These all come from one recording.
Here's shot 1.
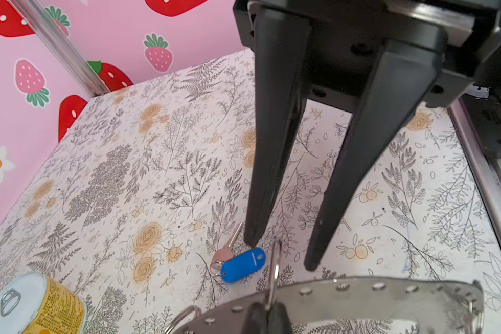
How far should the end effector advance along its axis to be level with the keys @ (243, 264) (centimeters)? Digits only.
18.8
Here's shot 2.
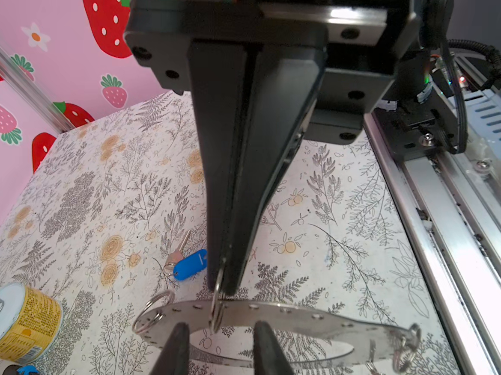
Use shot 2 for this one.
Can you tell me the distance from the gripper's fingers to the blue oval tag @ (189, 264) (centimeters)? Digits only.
25.3
